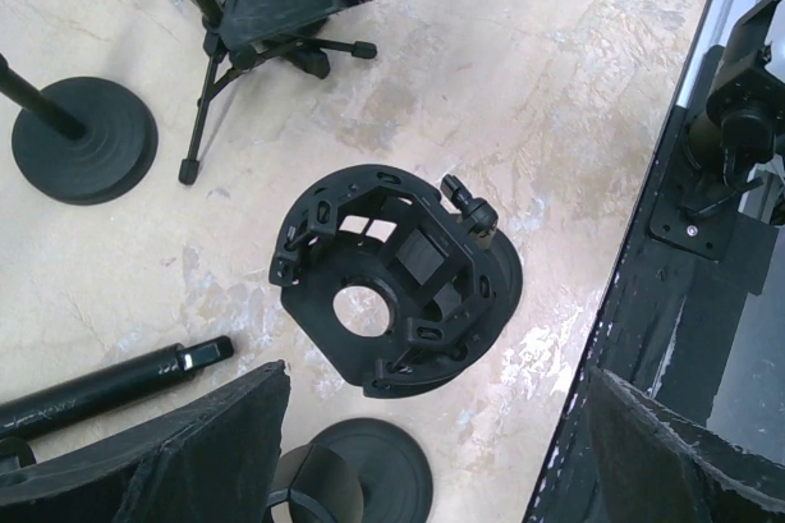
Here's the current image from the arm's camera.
For the thin stand @ (85, 136) to end up at the small black tripod stand @ (265, 26), does it shift right or left? -> Right.
Where is the small black tripod stand @ (265, 26) vertically in the frame compared to the thin stand @ (85, 136), up or down? -> Up.
